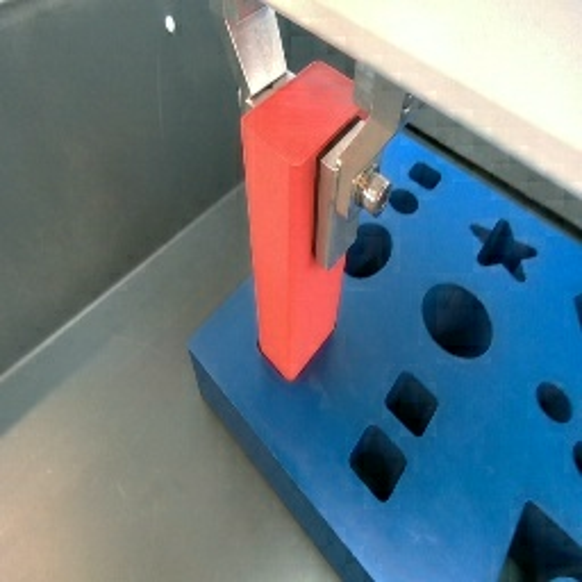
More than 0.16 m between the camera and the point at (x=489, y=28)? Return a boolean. false
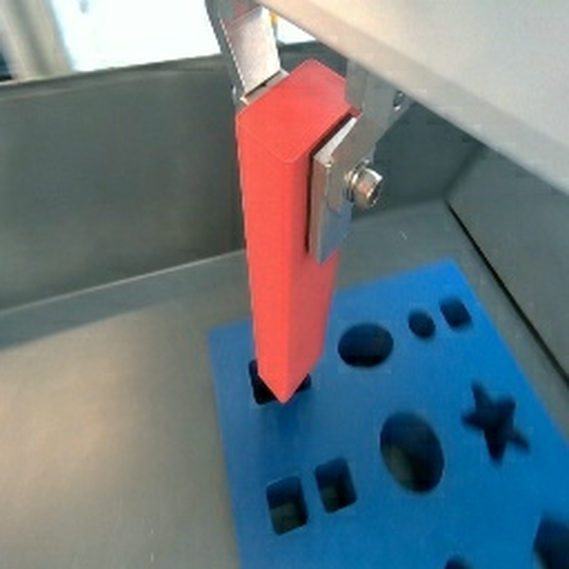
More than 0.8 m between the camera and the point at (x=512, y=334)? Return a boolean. false
